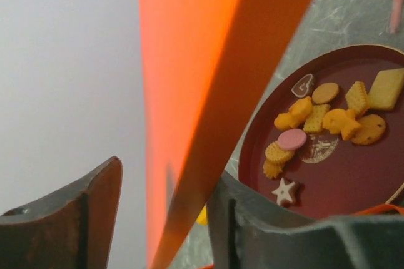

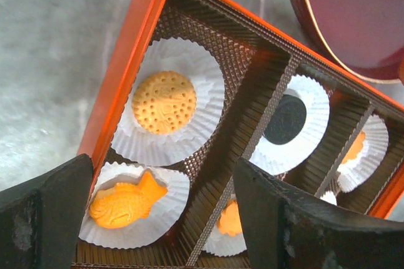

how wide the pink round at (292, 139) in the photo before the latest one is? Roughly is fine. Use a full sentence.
For the pink round at (292, 139) in the photo before the latest one, the width is 44 millimeters.
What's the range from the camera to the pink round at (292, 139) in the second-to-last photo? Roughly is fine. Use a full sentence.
The pink round at (292, 139) in the second-to-last photo has a depth from the camera of 429 millimeters.
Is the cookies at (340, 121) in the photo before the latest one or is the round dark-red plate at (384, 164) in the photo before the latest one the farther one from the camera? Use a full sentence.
From the camera's viewpoint, the farther of the cookies at (340, 121) in the photo before the latest one and the round dark-red plate at (384, 164) in the photo before the latest one is the cookies.
